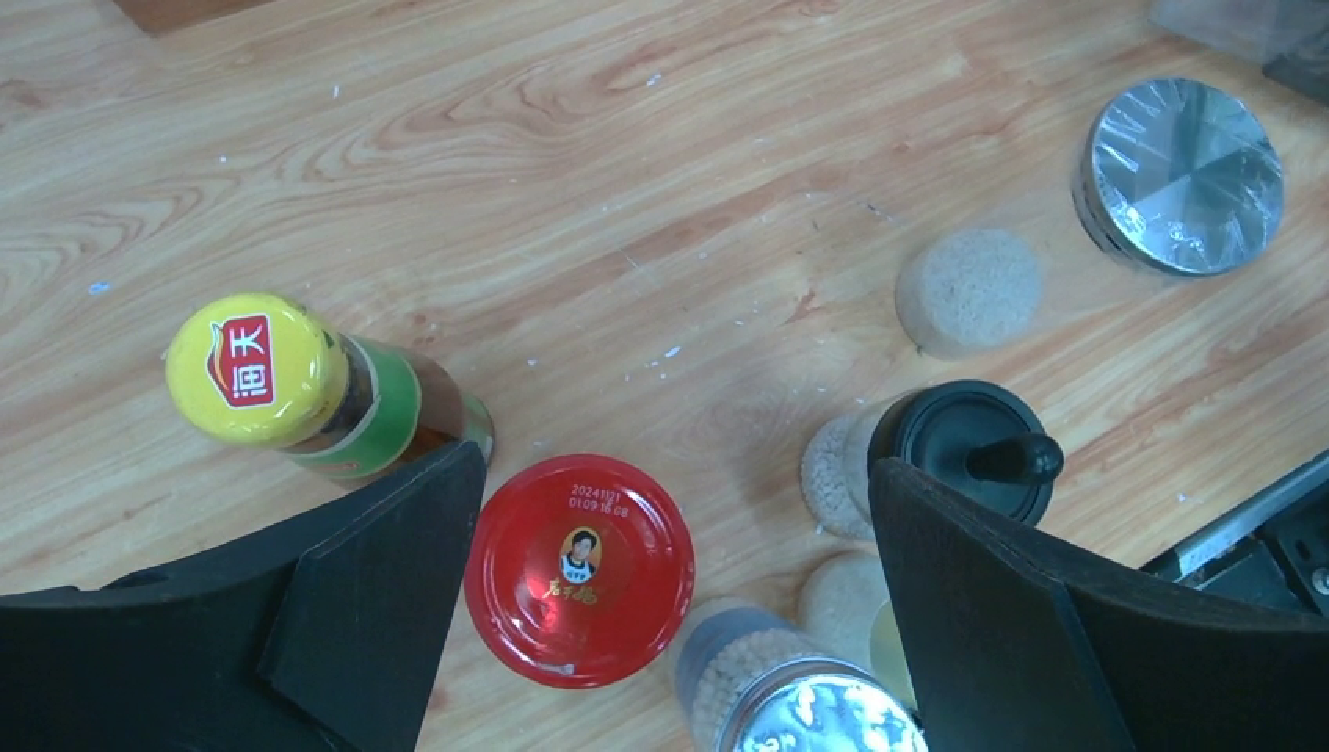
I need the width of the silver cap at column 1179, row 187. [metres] approximately 0.067 metres
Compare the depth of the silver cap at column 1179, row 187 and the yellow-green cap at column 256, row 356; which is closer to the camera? the yellow-green cap
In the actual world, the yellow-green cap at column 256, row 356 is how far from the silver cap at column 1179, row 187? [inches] approximately 10.4 inches
